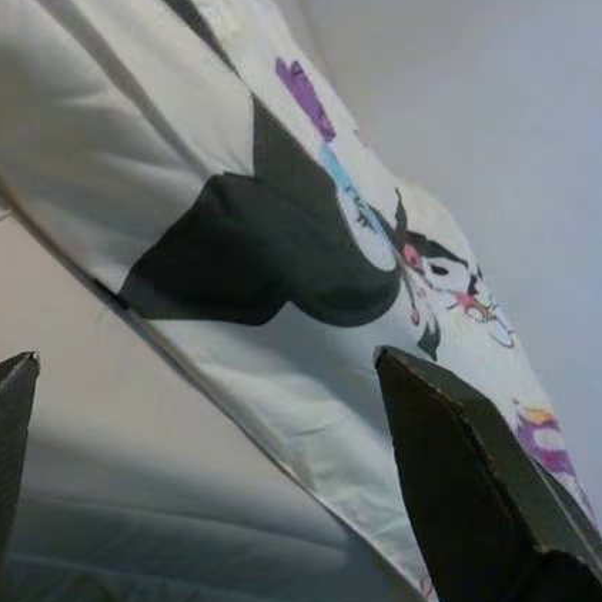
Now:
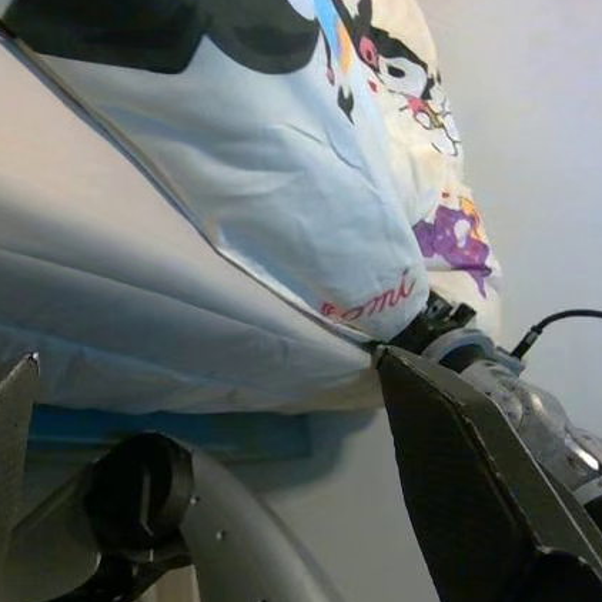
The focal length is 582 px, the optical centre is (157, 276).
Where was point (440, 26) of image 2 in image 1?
[470, 224]
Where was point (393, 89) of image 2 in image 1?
[439, 287]
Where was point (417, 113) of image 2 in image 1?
[468, 309]
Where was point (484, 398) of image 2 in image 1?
on the gripper
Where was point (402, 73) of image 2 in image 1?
[445, 271]
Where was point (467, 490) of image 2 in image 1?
on the gripper
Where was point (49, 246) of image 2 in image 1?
[153, 505]
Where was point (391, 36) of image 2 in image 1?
[428, 238]
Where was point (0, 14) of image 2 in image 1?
[117, 291]
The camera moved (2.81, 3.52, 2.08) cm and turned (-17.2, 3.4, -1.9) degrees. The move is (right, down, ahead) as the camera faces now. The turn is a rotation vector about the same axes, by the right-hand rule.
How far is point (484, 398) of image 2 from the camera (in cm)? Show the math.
Same point in image 1: it moves with the camera, so can't triangulate
Depth ≈ 8.7 cm
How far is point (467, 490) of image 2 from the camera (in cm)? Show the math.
Same point in image 1: it moves with the camera, so can't triangulate
Depth ≈ 7.8 cm
